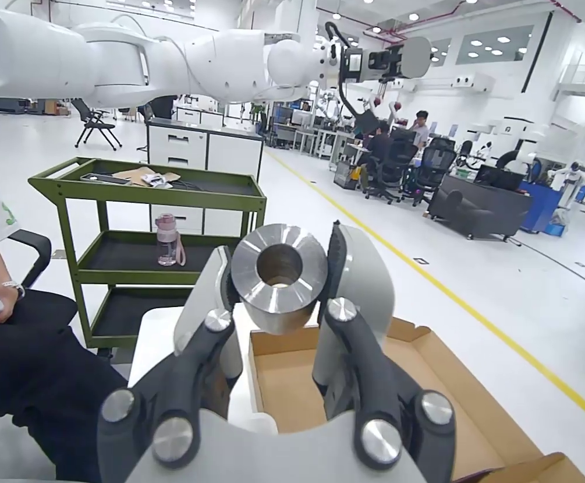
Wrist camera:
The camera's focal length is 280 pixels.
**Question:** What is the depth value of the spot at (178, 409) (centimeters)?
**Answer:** 6.1

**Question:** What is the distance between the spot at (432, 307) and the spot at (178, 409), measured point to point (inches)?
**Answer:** 85.3

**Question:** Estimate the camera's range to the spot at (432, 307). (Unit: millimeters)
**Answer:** 1932

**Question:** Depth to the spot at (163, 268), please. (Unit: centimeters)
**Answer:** 112.2

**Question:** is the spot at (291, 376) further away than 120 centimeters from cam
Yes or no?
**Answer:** no

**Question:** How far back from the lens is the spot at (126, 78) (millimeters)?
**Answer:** 425

